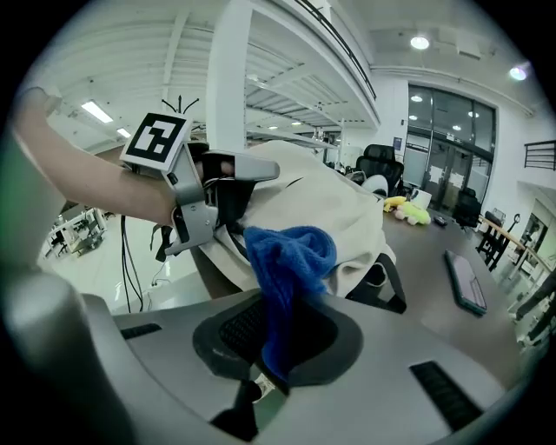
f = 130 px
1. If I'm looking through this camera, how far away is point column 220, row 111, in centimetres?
68.0 cm
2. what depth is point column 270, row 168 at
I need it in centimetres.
17.7 cm
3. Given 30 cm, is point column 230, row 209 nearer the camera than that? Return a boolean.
True
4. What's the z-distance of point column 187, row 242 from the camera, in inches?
5.4 in
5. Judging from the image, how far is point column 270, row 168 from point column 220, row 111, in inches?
36.8 in
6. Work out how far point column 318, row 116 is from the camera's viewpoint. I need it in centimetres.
155.1 cm
